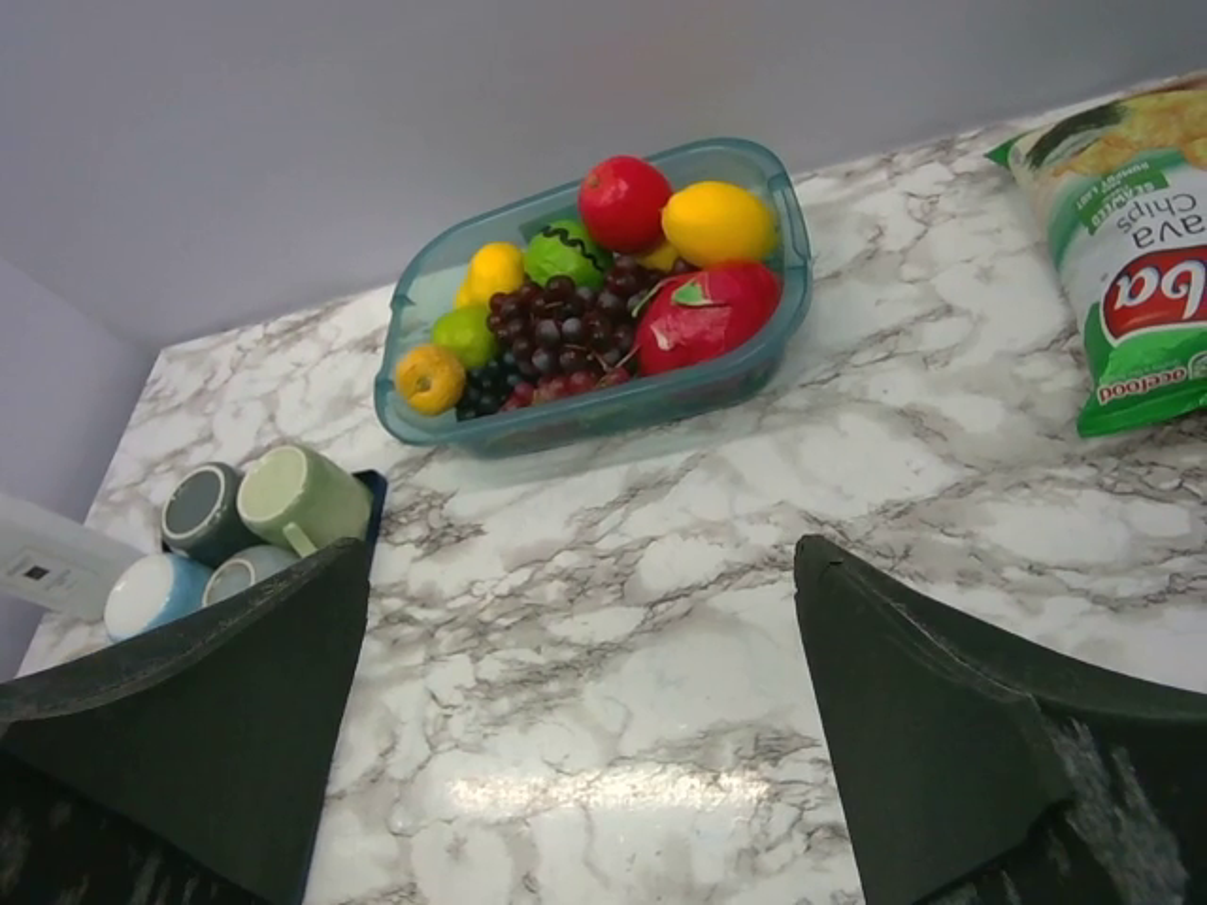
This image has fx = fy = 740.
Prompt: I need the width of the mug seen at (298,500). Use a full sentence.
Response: Measured across, the mug seen at (298,500) comes to 10.8cm.

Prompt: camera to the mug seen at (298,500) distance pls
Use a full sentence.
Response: The mug seen at (298,500) lies at roughly 59.7cm from the camera.

